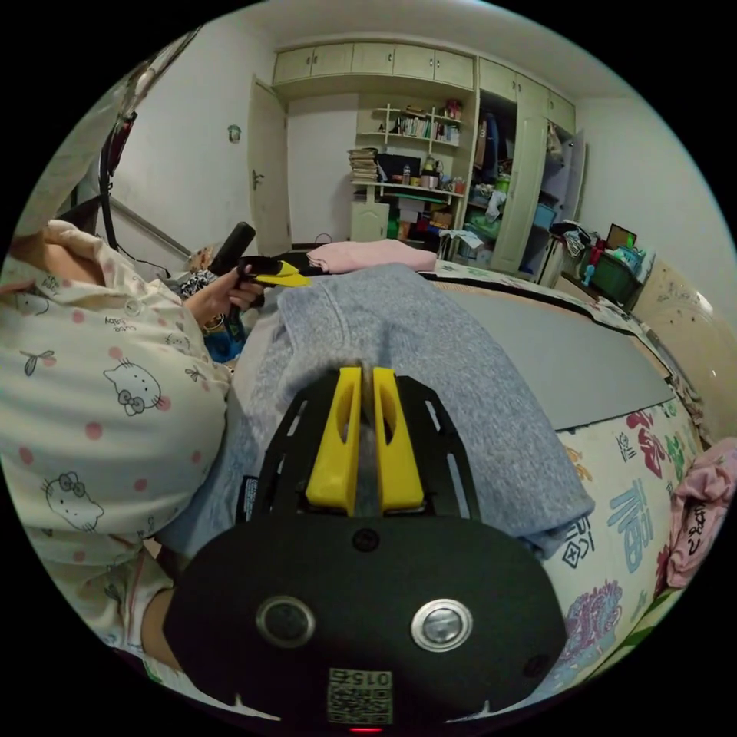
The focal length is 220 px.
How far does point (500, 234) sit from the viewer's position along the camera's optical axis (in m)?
2.650

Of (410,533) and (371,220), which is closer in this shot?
(410,533)

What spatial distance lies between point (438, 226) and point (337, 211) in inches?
72.17

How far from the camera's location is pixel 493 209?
2417 millimetres

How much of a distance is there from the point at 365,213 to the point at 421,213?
983 mm

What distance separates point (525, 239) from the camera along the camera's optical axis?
2.600 metres

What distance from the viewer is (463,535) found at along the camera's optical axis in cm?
4.4

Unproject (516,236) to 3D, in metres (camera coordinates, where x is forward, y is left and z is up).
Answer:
(2.587, -2.465, 2.220)

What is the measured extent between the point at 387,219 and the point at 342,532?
381.5 centimetres

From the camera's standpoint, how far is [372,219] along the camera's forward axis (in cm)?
294.2

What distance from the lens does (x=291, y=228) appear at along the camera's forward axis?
3573 millimetres

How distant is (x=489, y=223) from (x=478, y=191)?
0.539 meters

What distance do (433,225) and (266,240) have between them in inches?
107.01

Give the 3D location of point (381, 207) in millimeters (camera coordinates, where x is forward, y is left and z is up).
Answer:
(2797, -259, 2566)

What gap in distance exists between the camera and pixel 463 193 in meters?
2.423

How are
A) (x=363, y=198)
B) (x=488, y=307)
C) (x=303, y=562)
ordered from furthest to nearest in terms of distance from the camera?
(x=363, y=198), (x=488, y=307), (x=303, y=562)

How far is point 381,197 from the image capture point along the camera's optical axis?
2792 mm

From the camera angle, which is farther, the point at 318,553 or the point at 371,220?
the point at 371,220

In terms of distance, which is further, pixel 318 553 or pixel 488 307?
pixel 488 307

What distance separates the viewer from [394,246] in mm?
1155

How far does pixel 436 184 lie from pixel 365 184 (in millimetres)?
1095

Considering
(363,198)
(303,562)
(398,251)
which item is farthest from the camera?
(363,198)

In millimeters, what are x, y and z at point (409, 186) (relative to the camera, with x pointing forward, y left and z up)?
(2515, -678, 2797)
